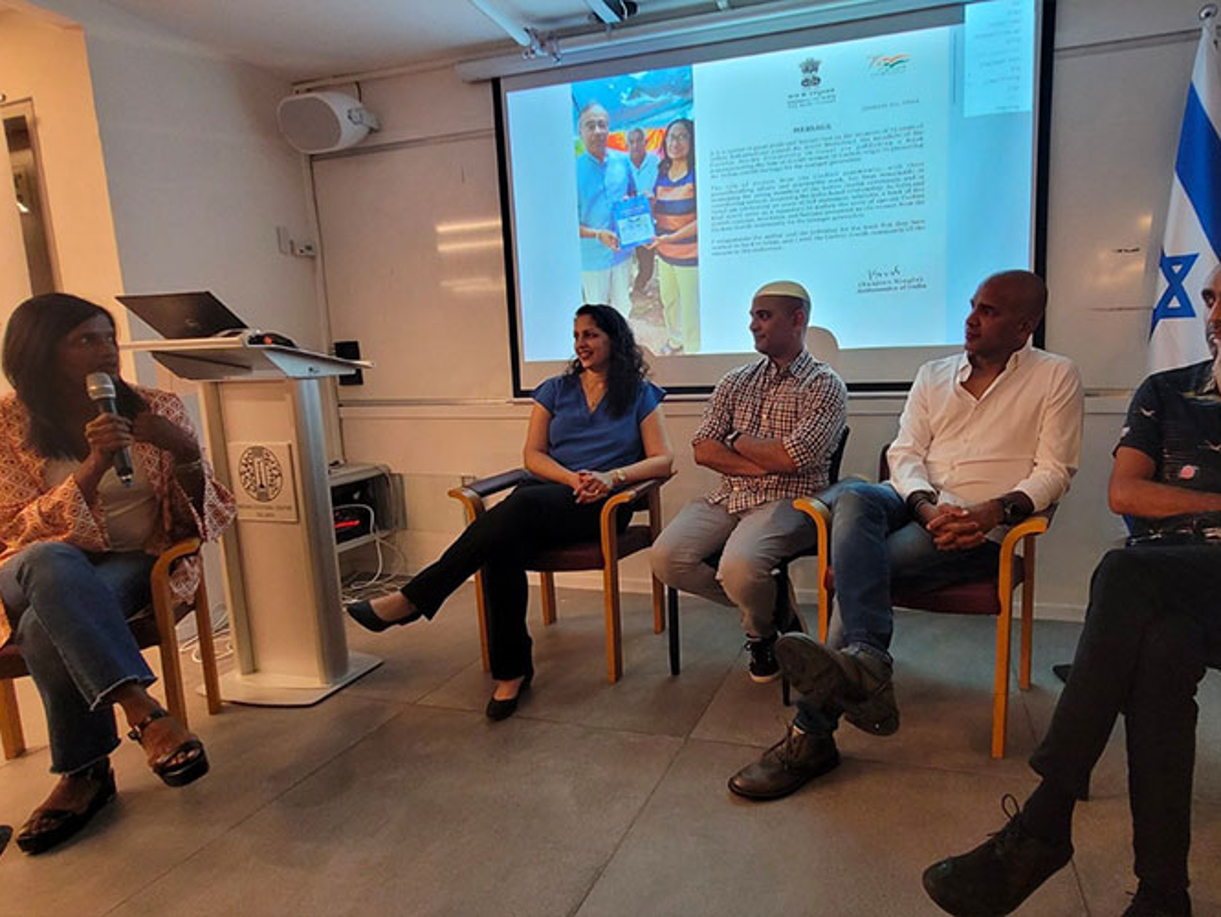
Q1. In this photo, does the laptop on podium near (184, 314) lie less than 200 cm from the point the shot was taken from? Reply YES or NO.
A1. YES.

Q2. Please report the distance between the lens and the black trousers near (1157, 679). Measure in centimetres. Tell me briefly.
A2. Approximately 147 cm.

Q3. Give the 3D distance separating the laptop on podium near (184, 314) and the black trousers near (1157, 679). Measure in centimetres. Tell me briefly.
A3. 205 cm or so.

